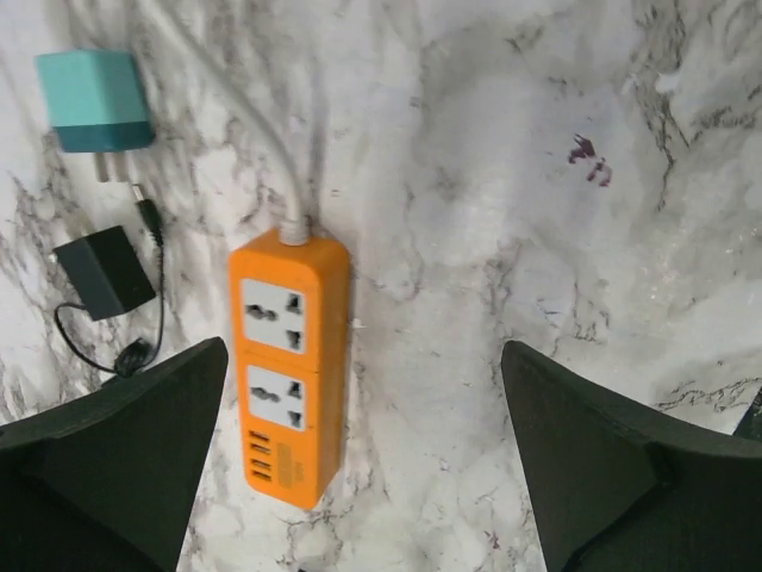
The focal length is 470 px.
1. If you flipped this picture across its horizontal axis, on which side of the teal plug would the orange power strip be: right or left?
Right
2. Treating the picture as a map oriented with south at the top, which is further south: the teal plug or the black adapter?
The teal plug
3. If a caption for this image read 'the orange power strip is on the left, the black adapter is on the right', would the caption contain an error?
Yes
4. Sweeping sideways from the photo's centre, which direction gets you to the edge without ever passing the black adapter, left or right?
Right
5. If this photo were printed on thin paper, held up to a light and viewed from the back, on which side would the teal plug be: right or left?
Right
